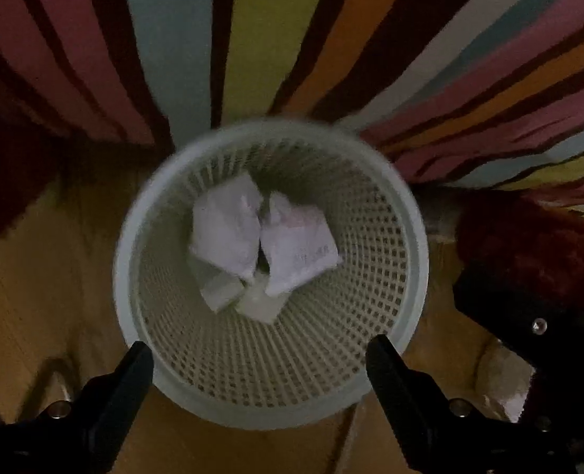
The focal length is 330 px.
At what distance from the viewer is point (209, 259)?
34.0 centimetres

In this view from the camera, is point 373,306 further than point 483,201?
No

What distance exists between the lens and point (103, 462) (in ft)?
0.182

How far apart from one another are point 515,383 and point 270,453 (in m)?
0.577

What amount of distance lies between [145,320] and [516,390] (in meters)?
0.792

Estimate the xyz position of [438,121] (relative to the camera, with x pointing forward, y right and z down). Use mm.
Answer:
(186, 95, -76)

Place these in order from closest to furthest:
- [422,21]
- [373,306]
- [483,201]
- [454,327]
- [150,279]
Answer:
[422,21] < [150,279] < [373,306] < [483,201] < [454,327]

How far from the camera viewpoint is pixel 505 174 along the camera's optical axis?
0.847 feet

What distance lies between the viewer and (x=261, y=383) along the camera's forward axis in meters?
0.284

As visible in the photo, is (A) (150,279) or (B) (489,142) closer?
(B) (489,142)

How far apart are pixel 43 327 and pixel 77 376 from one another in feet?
0.319

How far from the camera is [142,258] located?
223 millimetres

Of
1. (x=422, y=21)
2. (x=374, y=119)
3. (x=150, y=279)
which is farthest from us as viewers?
(x=150, y=279)

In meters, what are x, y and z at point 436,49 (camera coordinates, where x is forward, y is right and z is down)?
(0.114, 0.065, -0.082)

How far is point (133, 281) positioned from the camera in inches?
8.29

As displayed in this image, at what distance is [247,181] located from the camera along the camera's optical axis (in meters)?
0.333

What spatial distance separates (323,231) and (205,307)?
16.2 cm

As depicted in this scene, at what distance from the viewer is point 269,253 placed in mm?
357

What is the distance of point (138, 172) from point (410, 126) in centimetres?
35.7

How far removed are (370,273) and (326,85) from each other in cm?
21.4

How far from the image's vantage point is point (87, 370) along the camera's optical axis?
0.406 meters

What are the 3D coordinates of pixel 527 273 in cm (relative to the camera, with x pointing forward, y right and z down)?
(26.7, 24.2, 3.0)

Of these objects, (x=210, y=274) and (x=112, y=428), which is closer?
(x=112, y=428)
